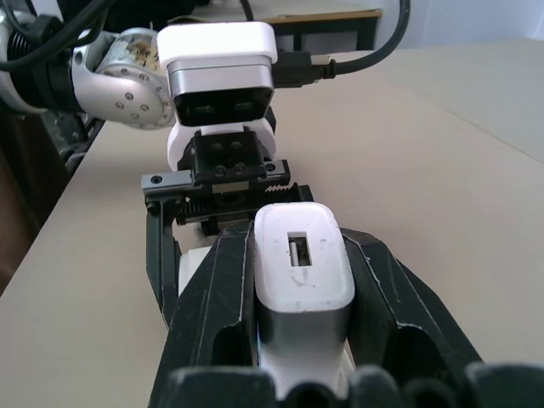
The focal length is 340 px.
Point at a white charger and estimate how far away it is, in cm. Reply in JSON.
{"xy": [301, 272], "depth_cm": 7.7}
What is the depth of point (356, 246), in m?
0.08
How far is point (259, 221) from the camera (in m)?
0.09
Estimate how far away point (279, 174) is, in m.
0.18
